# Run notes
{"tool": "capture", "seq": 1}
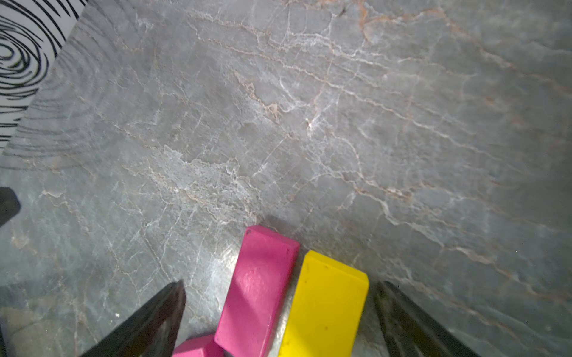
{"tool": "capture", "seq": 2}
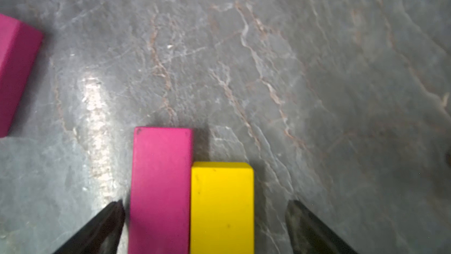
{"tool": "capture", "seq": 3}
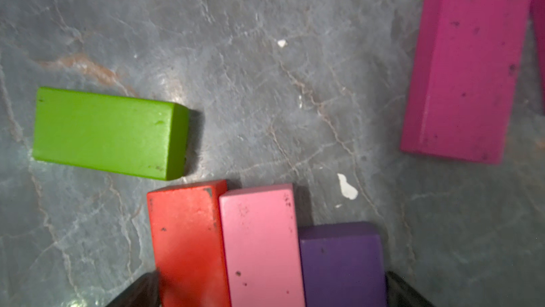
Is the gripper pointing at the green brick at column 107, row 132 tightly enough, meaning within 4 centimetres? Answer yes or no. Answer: No.
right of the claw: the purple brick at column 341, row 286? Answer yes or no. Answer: Yes.
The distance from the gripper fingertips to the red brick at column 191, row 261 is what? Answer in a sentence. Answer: Right now, the red brick at column 191, row 261 is 3.4 centimetres from the gripper tips.
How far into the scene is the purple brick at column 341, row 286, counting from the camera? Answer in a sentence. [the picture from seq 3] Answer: The camera depth at the purple brick at column 341, row 286 is 8.4 centimetres.
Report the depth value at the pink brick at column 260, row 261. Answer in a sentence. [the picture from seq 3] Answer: The pink brick at column 260, row 261 appears at a camera distance of 8.5 centimetres.
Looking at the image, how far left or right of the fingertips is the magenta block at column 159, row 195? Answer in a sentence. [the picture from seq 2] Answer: Compared with the fingertips, the magenta block at column 159, row 195 sits off to the side by 2.2 centimetres to the left.
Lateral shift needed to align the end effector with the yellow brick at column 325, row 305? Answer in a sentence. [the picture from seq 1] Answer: Relative to the jaws, the side-to-side position of the yellow brick at column 325, row 305 is 2.0 centimetres to the right.
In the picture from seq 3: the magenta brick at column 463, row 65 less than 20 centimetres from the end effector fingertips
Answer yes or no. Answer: Yes.
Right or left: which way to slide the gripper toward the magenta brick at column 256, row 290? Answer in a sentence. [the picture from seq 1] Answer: With the gripper as reference, the magenta brick at column 256, row 290 sits to the left.
